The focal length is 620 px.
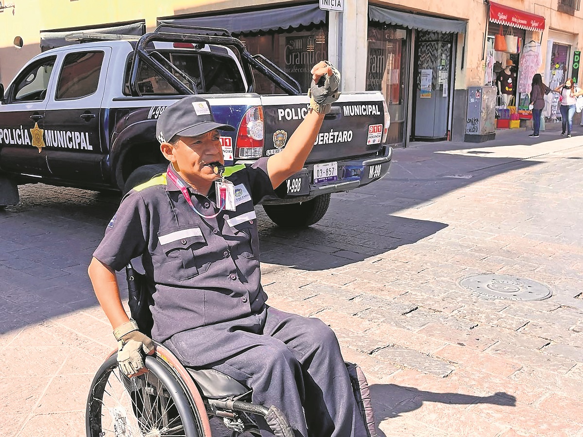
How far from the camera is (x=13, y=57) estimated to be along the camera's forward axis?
1857cm

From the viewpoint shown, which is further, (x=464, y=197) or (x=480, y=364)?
(x=464, y=197)

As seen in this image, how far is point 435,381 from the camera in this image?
3.43m

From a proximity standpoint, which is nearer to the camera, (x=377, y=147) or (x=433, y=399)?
(x=433, y=399)

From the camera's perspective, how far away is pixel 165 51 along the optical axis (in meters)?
6.39

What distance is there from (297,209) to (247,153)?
1.89 metres

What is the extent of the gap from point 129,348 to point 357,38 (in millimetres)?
11087

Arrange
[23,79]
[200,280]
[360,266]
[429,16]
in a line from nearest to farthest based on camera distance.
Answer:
[200,280]
[360,266]
[23,79]
[429,16]

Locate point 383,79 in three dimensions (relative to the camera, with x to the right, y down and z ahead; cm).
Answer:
(216, -326, 1454)

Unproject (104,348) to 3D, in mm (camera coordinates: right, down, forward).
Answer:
(-1163, 810, 3852)

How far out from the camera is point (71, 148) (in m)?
6.59

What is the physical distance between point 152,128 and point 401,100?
1056 cm

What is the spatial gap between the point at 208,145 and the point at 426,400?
1794mm

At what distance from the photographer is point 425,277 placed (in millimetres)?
5210

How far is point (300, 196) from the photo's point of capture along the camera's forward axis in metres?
5.28

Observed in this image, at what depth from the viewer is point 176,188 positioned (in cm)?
249

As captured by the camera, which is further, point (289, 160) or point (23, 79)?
point (23, 79)

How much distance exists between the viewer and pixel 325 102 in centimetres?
261

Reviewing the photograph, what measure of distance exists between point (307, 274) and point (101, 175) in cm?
244

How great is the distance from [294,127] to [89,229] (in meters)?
2.91

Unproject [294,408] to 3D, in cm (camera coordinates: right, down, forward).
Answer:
(1, 66, 215)

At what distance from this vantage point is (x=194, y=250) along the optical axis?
243 cm

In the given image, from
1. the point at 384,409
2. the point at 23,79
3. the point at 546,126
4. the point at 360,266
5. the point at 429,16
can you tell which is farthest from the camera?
the point at 546,126
